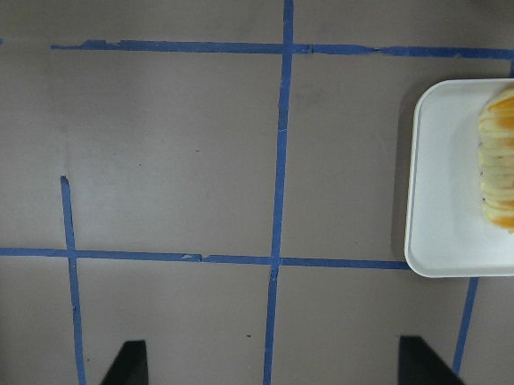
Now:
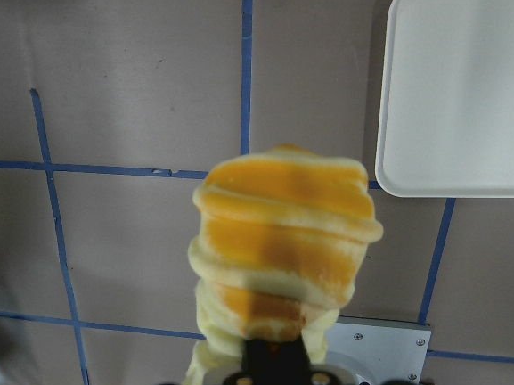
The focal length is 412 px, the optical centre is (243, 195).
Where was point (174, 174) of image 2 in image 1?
[204, 258]
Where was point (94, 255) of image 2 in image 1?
[113, 344]
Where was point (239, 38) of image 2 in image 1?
[275, 131]
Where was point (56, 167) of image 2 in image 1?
[80, 254]
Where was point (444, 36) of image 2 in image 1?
[464, 131]
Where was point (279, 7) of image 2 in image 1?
[313, 104]
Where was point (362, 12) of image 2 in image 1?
[390, 109]
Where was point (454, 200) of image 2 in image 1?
[477, 280]
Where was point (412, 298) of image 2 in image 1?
hidden
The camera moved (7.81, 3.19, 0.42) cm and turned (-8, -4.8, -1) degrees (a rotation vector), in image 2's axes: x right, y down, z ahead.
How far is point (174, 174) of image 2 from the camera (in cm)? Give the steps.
Match in image 1: (204, 258)
Lens distortion: small
Corrected for the turn = (204, 258) rotated by (8, 4.8, 1) degrees = (238, 199)
Disparity in x = 238 - 174 = 64 px
Pixels from centre = 238 - 243 = -5 px
Depth = (focal length · move right - pixels from centre · move ahead) / disparity = (412 · 7.81 - (-5) · 0.42) / 64 = (3217.72 - (-2.1)) / 64 = 3219.82 / 64 = 50.3 cm
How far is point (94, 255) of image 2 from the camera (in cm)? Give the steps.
Match in image 1: (113, 344)
Lens distortion: small
Corrected for the turn = (113, 344) rotated by (8, 4.8, 1) degrees = (152, 277)
Disparity in x = 152 - 94 = 58 px
Pixels from centre = 152 - 243 = -91 px
Depth = (focal length · move right - pixels from centre · move ahead) / disparity = (412 · 7.81 - (-91) · 0.42) / 58 = (3217.72 - (-38.22)) / 58 = 3255.94 / 58 = 56.1 cm
